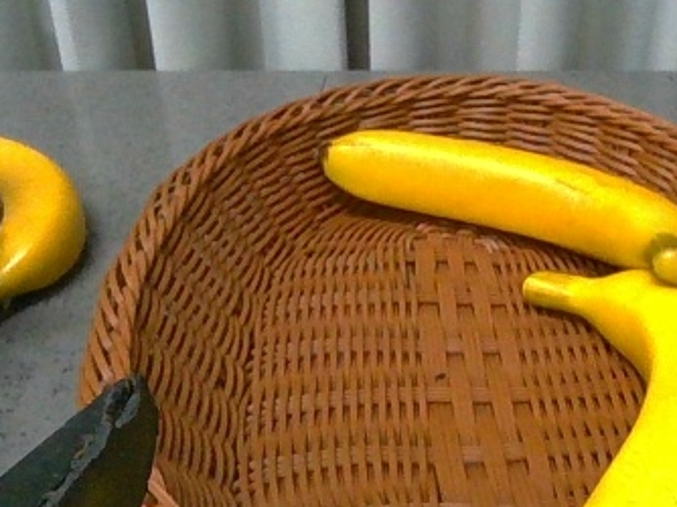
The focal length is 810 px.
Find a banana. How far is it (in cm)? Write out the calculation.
Position in the image: (574, 205)
Edge pixels: (502, 228), (523, 150)
Size in pixels = √((523 - 502)² + (228 - 150)²) = 81 px
True size ≈ 3.9 cm
Depth = focal length × true size / size in pixels = 810 × 3.9 / 81 = 39.0 cm
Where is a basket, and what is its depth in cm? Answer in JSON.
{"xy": [384, 443], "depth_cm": 28.8}
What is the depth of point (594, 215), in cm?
35.1
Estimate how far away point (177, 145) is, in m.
0.52
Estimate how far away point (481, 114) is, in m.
0.43
